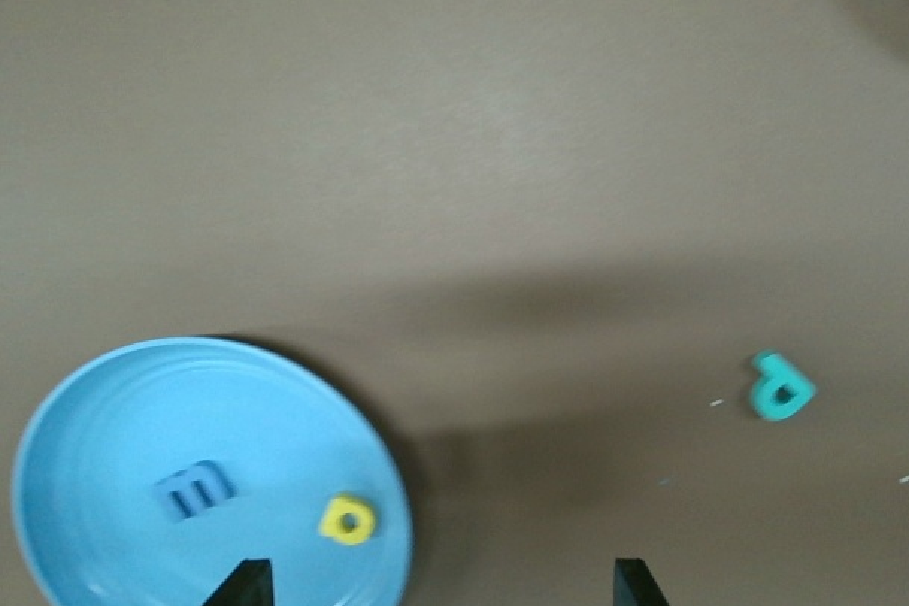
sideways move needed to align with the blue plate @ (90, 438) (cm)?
left by 18.8 cm
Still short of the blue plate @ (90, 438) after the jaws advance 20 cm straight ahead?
no
